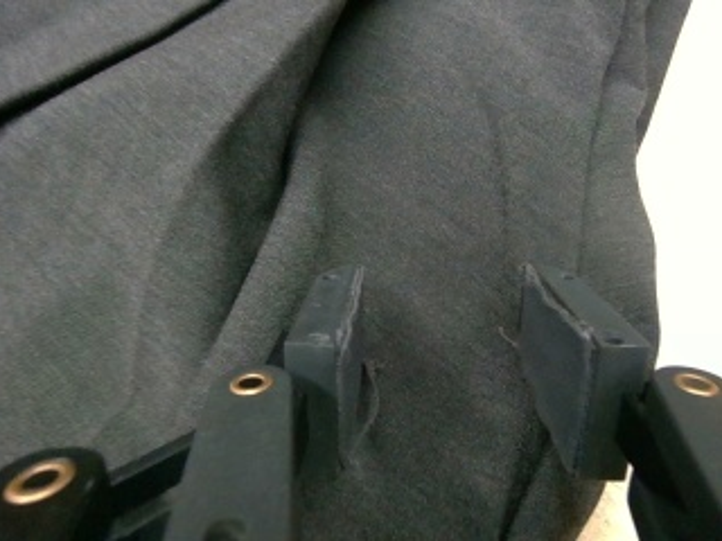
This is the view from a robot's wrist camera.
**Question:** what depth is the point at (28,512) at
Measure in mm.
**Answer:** 55 mm

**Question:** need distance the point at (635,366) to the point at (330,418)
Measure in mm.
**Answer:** 45 mm

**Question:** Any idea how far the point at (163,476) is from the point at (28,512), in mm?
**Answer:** 15 mm

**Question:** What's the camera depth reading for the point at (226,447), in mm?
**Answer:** 58 mm

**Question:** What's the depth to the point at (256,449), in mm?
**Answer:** 58 mm

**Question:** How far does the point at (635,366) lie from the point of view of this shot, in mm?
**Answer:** 68 mm

